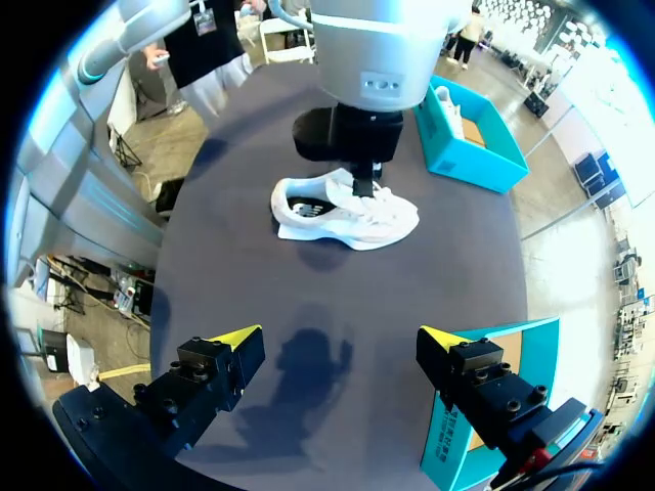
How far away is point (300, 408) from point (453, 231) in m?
0.517

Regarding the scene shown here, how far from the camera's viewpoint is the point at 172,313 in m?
0.342

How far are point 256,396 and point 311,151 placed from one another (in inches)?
16.57

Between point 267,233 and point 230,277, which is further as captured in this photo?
point 267,233

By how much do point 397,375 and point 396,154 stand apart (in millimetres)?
530

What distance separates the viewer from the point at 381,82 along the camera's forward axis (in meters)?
0.114

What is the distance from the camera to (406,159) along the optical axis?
0.524m

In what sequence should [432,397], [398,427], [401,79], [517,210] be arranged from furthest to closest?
[517,210], [432,397], [398,427], [401,79]

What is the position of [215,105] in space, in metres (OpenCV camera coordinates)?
(-0.659, -0.761, 0.788)

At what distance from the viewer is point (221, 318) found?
359 millimetres

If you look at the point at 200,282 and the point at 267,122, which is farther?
the point at 267,122

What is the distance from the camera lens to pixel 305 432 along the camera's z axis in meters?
0.309

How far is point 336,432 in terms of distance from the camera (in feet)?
1.036

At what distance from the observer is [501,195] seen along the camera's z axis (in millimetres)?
545

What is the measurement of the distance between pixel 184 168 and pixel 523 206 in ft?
9.651

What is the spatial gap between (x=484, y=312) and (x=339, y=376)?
0.366 meters

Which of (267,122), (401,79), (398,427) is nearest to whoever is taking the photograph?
(401,79)

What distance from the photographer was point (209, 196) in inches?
16.88

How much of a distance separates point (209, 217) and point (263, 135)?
0.266 metres

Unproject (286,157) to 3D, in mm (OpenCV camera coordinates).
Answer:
(-137, -232, 482)

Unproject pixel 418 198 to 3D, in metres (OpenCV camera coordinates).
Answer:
(0.184, -0.127, 0.488)

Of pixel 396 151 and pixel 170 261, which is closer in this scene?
pixel 170 261

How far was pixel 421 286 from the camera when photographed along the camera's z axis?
42.4 cm
